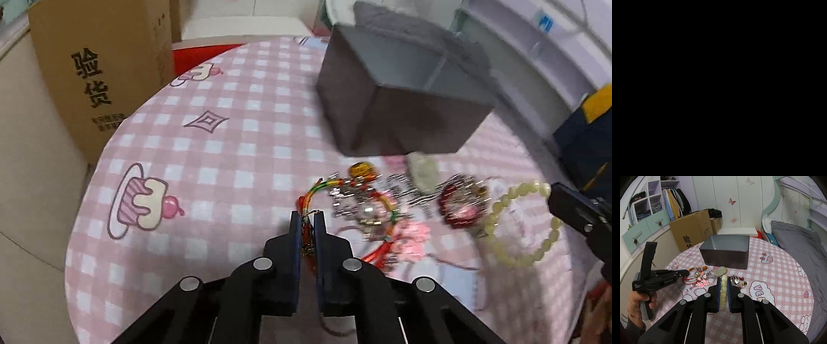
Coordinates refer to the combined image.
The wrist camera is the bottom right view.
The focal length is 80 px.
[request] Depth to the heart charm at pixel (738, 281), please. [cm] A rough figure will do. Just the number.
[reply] 20
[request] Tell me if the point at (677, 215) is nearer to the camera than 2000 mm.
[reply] Yes.
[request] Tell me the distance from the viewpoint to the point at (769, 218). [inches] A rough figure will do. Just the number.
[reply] 41
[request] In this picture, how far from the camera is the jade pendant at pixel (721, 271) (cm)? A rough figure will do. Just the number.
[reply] 23
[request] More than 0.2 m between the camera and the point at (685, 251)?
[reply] Yes.
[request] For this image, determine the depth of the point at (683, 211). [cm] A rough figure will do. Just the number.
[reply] 102
